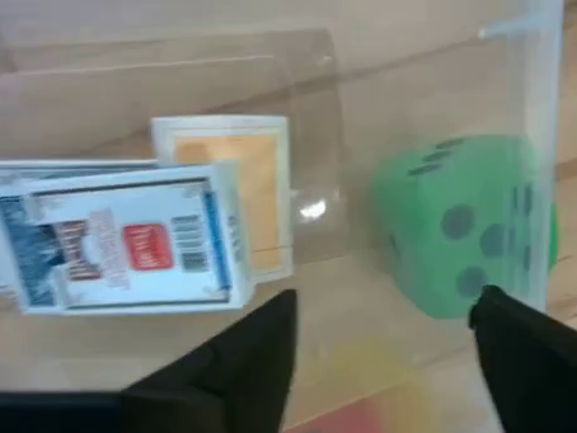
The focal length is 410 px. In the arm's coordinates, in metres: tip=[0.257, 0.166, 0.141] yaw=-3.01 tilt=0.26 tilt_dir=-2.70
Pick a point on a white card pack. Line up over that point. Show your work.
White card pack: at (125, 243)
Going straight down, the gripper lands at: (305, 199)
Error right in the image ≈ -0.090 m
Error up in the image ≈ -0.006 m
Image right, in the arm's axes = (cos(yaw), sin(yaw)) = (cos(-3.01), sin(-3.01)) = (-0.991, -0.131)
Image up, in the arm's axes = (-sin(yaw), cos(yaw)) = (0.131, -0.991)
Move = error right × image right + error up × image up = -0.090 × (-0.991, -0.131) + (-0.006) × (0.131, -0.991) = (0.088, 0.018) m
Goal = tip + move = (0.257, 0.166) + (0.088, 0.018) = (0.345, 0.184) m
Distance to move = √(0.088² + 0.018²) = 0.090 m
Lined up already (within 0.02 m)? 0.090 ≥ 0.02, so no
